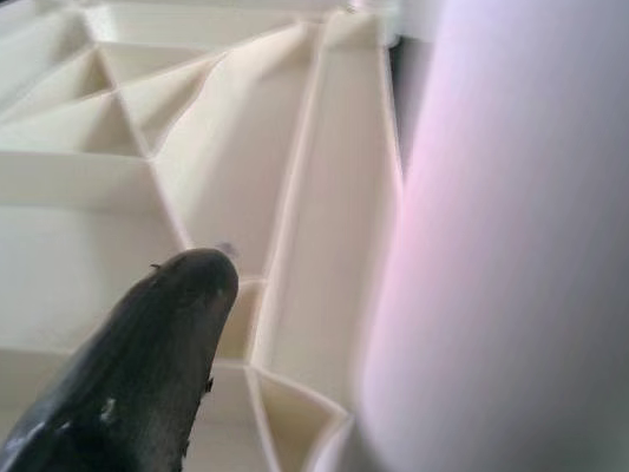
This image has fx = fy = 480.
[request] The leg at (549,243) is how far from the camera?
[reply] 66 millimeters
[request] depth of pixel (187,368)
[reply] 74 millimeters
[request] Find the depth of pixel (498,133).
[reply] 68 millimeters
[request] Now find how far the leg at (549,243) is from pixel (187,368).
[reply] 56 millimeters
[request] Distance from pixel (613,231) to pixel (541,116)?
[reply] 18 millimeters
